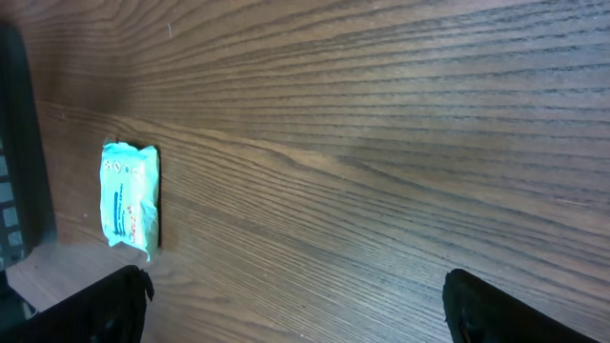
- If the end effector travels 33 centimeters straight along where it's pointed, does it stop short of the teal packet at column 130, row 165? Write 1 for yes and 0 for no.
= 0
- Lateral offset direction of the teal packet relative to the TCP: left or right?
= left
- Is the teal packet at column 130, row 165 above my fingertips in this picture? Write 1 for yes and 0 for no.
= 1
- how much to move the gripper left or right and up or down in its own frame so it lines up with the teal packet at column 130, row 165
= 17.5 centimeters left; 5.3 centimeters down
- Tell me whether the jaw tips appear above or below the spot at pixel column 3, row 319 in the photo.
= above
